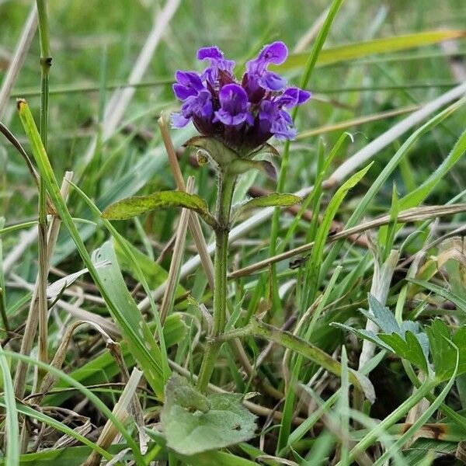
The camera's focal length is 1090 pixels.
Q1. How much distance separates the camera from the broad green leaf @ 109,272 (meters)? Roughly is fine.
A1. About 0.24 meters.

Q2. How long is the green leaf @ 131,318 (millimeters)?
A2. About 33 millimeters.

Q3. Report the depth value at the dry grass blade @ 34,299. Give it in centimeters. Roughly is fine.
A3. About 23 centimeters.

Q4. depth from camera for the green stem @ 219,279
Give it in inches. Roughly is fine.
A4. About 8 inches.

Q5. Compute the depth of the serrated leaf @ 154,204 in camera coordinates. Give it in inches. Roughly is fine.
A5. About 8 inches.

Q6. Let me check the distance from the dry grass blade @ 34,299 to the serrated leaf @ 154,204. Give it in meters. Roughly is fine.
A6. About 0.04 meters.

